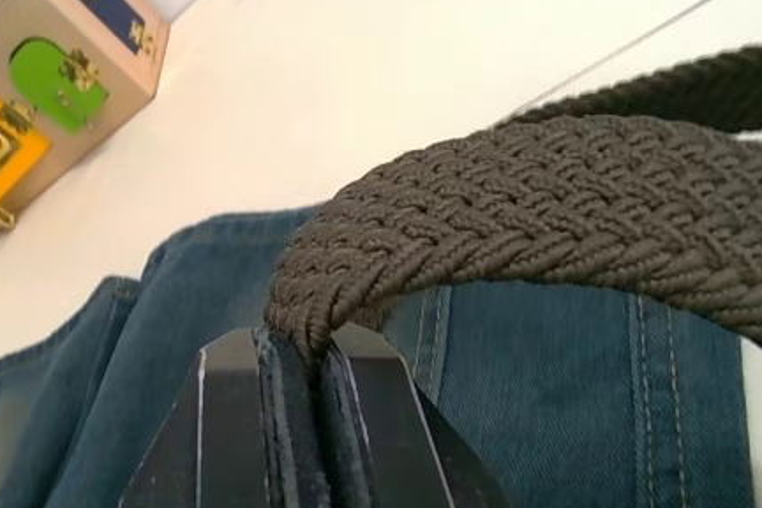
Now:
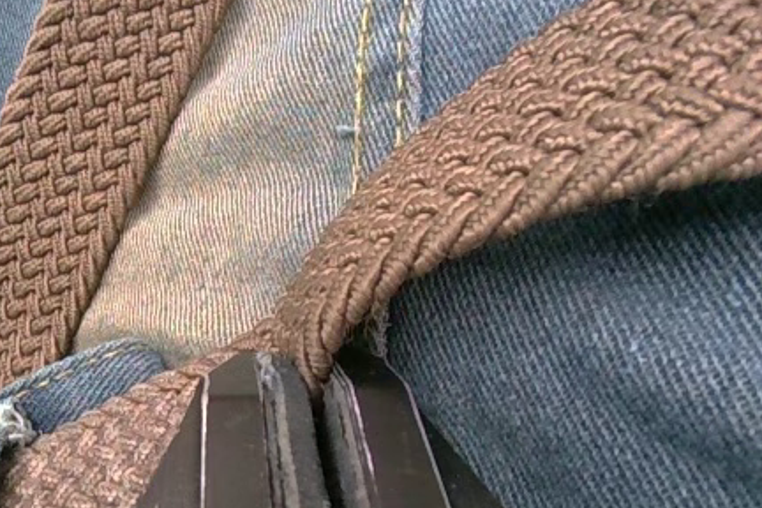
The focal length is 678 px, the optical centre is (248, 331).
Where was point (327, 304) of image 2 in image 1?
moved
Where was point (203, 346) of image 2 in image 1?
out of view
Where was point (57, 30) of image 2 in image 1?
hidden
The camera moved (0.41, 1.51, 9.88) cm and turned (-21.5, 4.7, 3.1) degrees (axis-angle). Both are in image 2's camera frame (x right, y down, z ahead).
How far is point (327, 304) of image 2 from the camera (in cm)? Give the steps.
In image 1: it moved, so can't triangulate
Estimated depth ≈ 8.0 cm
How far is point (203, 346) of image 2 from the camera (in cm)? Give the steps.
In image 1: out of view, so can't triangulate
Estimated depth ≈ 11.8 cm
